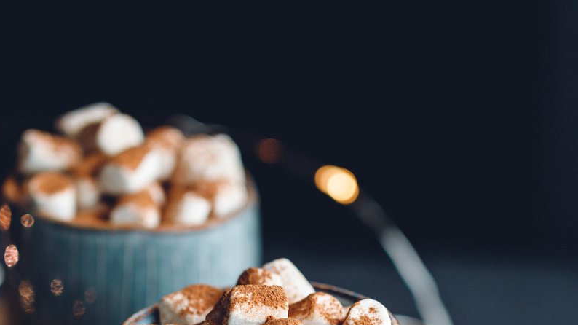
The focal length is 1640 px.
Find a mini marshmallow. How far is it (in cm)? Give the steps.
Position in the image: (210, 161)
Edges: (177, 162), (241, 159)
Apparent size = sqrt((241 - 177)^2 + (162 - 159)^2) = 64 px
Actual size ≈ 2.2 cm
Depth = focal length * actual size / apparent size = 1640 * 2.2 / 64 = 56.4 cm
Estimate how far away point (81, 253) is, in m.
0.544
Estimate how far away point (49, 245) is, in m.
0.547
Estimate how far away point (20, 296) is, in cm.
56.9
